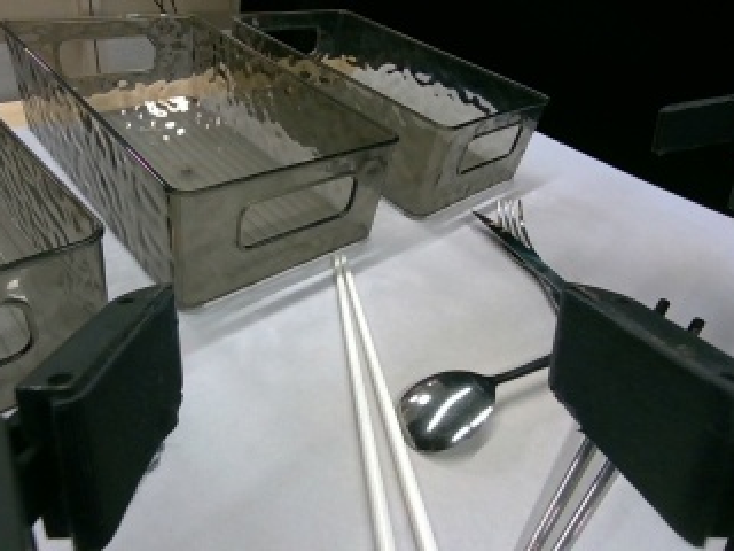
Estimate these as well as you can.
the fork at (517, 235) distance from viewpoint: 15.7 in.
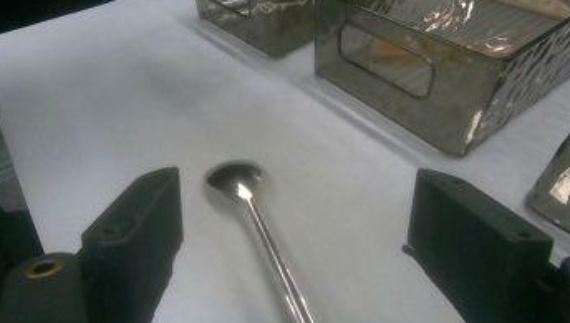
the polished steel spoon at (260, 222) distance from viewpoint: 8.5 in.
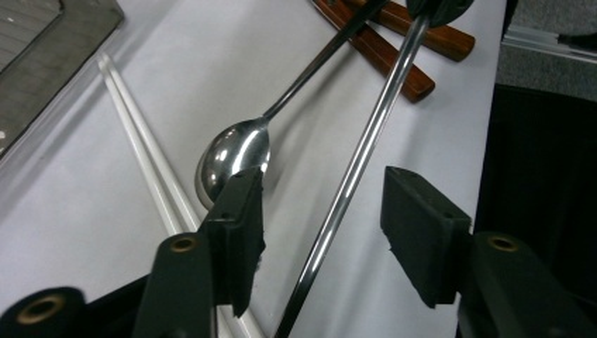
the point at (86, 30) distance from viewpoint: 7.4 in.
